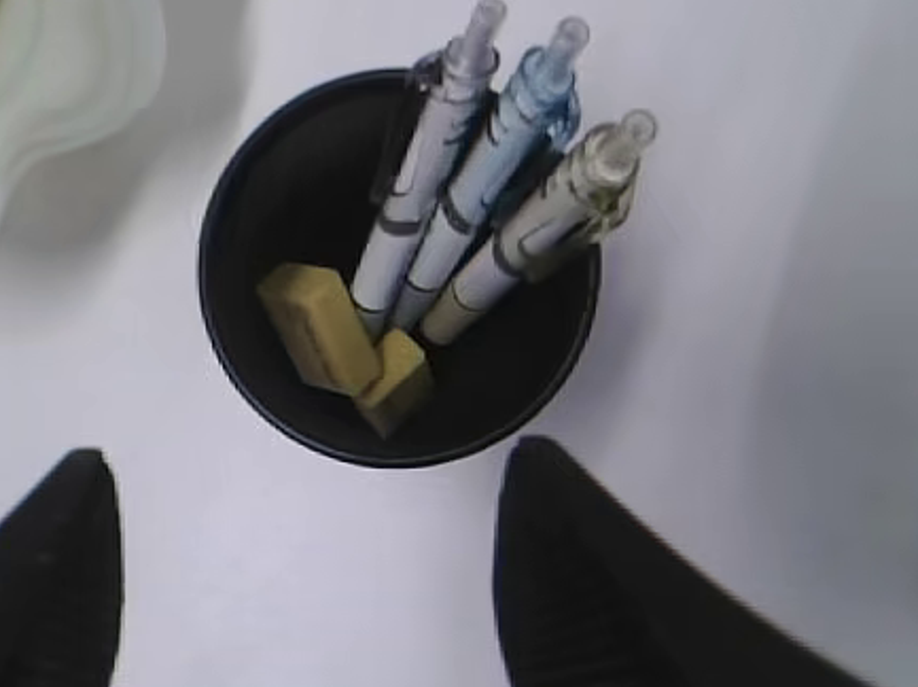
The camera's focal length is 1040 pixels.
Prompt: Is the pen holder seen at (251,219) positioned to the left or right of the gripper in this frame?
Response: left

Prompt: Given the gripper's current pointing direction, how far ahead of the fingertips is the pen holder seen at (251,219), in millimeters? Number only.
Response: 128

